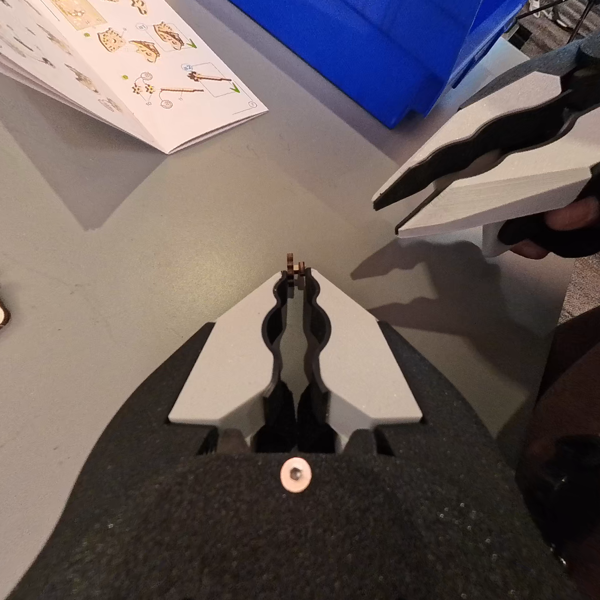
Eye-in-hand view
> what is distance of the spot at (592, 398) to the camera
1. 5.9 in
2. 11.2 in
1. 5.9 in
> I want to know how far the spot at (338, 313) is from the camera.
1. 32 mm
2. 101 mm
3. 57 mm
2. 101 mm
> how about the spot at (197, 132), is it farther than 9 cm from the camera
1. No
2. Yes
2. Yes
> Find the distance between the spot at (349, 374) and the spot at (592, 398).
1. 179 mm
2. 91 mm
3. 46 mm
1. 179 mm
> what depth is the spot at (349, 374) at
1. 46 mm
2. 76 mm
2. 76 mm
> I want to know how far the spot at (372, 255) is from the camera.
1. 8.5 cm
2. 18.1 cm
2. 18.1 cm
